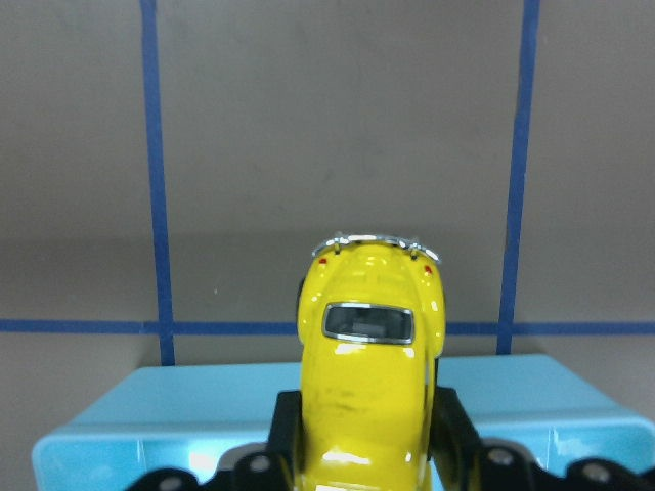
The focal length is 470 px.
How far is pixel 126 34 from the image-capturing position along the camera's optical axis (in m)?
0.301

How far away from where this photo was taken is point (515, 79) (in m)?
0.301

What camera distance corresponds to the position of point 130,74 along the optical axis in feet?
1.004

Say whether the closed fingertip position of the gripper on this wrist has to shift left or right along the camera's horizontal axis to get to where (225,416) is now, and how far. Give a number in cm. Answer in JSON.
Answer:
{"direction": "left", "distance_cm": 7.2}

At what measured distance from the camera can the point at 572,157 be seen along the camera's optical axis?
309 millimetres

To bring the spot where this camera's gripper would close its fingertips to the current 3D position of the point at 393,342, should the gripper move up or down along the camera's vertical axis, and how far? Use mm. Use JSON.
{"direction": "up", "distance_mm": 31}

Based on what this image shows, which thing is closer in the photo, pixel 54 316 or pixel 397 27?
pixel 397 27

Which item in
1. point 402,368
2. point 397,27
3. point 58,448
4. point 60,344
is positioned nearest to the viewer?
point 402,368

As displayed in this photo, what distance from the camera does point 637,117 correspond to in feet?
0.995

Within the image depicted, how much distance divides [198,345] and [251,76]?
190mm

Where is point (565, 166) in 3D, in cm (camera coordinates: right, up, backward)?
(15.2, 5.0, -31.0)

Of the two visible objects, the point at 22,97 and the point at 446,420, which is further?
the point at 22,97

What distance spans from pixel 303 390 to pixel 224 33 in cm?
24.4

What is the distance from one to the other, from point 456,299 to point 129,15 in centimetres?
28.4

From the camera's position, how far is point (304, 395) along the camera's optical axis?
14.3cm

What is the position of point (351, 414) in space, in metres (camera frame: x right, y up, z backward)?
(0.005, -0.050, -0.136)

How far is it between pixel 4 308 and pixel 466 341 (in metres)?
0.331

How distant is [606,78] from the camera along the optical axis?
11.79 inches

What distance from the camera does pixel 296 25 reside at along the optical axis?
11.73 inches

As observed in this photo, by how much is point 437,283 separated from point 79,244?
27.3cm

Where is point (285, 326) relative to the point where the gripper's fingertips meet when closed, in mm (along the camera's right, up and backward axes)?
(-45, 0, -175)

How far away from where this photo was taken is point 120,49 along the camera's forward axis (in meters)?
0.303

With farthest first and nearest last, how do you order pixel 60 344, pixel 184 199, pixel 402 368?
pixel 60 344
pixel 184 199
pixel 402 368

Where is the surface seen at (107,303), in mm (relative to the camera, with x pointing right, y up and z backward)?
(-160, -43, -335)

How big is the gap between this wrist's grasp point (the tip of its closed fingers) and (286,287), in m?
0.178

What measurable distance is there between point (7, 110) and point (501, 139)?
327 millimetres

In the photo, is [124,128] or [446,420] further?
[124,128]
